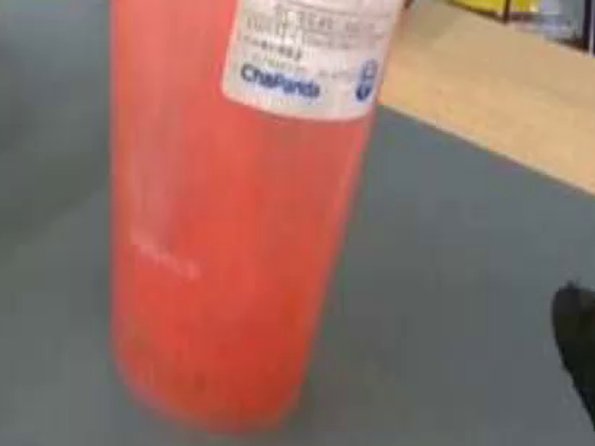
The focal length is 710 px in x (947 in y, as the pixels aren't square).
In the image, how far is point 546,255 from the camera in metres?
0.332

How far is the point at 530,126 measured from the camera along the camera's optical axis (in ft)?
1.466

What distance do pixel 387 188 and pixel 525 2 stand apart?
56.1 centimetres

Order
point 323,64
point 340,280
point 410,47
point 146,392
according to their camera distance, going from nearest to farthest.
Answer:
point 323,64 < point 146,392 < point 340,280 < point 410,47

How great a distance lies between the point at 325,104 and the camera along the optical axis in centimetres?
15.3

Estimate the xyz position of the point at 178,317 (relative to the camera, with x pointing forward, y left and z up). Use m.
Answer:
(0.174, 0.030, -0.018)

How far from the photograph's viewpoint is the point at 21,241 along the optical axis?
250mm

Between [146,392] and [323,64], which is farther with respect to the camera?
[146,392]

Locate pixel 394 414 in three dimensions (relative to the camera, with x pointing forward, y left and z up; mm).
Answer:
(232, -31, -47)

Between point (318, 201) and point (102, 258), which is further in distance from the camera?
point (102, 258)

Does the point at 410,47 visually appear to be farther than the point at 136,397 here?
Yes

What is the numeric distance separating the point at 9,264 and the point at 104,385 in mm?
59

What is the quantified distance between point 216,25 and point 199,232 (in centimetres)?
3.7

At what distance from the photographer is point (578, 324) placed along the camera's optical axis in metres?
0.126

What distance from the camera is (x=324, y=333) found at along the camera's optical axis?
0.834 feet

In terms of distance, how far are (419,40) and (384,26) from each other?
1.238ft

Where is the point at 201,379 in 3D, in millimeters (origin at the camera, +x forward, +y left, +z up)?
(188, 26, -32)

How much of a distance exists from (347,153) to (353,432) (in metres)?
0.082

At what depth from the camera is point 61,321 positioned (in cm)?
22.5

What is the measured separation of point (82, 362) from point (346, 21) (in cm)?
12.0

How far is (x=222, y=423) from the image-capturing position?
204 millimetres

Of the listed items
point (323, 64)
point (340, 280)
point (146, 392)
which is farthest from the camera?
point (340, 280)

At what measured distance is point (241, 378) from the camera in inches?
7.40
